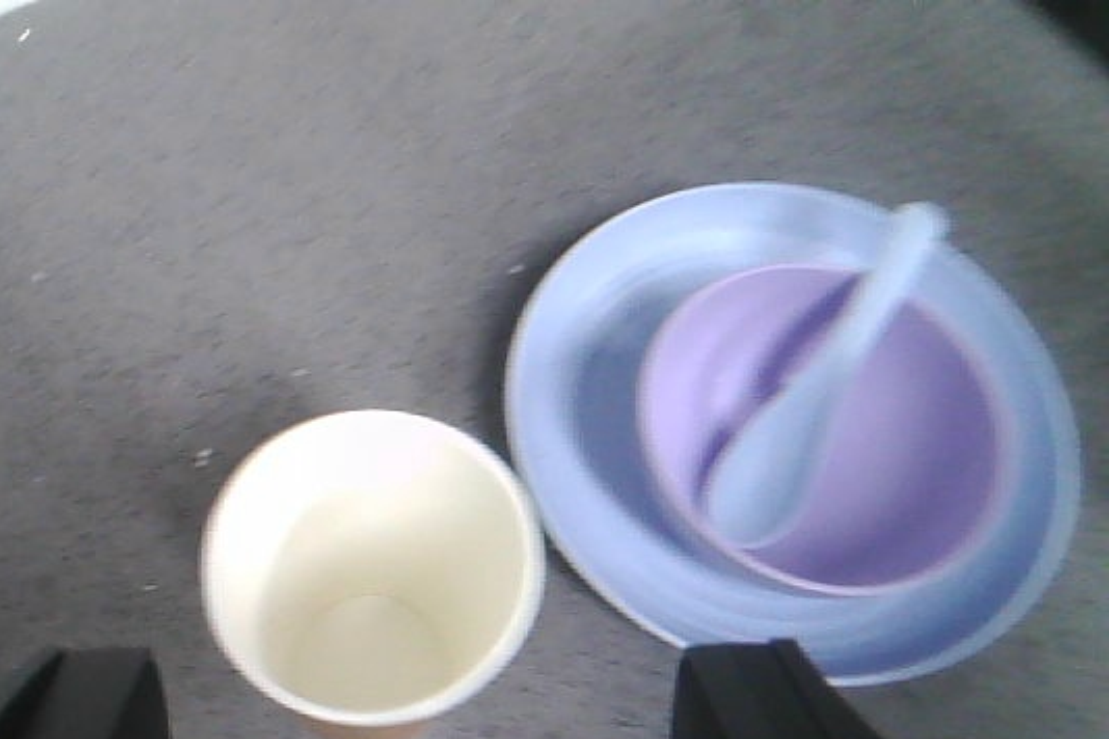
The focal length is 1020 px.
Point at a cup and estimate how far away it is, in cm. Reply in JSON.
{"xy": [372, 559], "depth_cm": 36.1}
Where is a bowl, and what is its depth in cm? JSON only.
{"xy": [912, 482], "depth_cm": 39.9}
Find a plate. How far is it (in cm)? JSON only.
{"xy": [594, 312], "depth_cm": 44.3}
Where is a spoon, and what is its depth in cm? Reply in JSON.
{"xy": [761, 478], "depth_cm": 41.1}
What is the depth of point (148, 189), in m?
0.49
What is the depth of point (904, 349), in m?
0.41
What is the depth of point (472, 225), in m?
0.47
